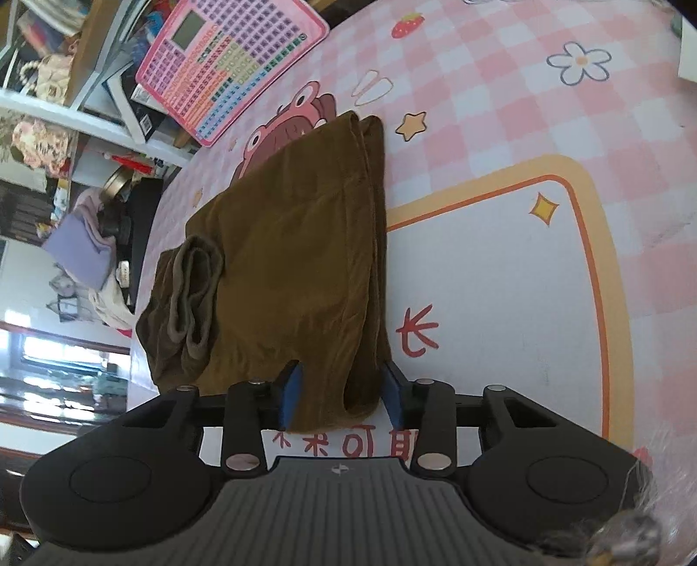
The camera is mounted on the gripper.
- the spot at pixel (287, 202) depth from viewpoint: 25 cm
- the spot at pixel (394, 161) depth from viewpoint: 20 cm
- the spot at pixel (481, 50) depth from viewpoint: 16 cm
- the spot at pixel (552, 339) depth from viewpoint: 12 cm
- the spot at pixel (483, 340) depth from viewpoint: 14 cm
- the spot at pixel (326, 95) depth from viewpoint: 28 cm
